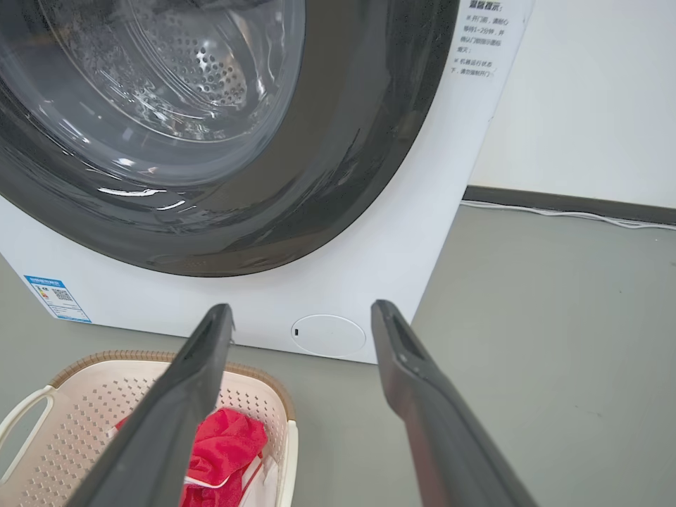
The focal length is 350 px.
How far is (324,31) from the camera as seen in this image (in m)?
0.28

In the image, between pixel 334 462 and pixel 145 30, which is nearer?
pixel 145 30

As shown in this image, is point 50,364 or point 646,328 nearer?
point 50,364

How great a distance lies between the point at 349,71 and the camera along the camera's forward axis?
0.29m

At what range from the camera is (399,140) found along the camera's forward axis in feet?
1.06

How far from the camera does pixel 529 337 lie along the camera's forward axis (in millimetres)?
693

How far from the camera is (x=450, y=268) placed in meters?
0.83

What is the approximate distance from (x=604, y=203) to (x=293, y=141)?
1079mm

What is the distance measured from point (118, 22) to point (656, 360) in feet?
3.19

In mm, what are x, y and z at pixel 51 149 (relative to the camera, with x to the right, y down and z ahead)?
(-317, -117, 352)

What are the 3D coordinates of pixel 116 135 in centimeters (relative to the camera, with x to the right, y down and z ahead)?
(-24.8, -13.4, 36.9)

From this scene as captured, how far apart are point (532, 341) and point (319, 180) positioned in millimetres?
569

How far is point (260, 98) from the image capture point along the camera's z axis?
0.34m

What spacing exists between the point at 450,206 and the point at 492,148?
67.1 cm

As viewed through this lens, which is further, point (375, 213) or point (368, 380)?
point (368, 380)

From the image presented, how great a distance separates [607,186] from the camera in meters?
1.05

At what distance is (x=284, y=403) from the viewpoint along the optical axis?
383mm
